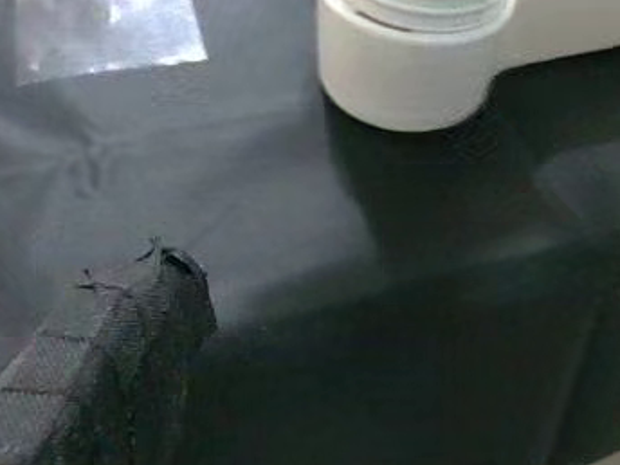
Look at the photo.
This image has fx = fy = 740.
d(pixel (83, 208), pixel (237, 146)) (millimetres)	43
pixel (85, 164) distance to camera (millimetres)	200
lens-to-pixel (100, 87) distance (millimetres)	220
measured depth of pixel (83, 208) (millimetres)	190
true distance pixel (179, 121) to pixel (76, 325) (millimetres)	139
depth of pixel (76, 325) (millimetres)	80
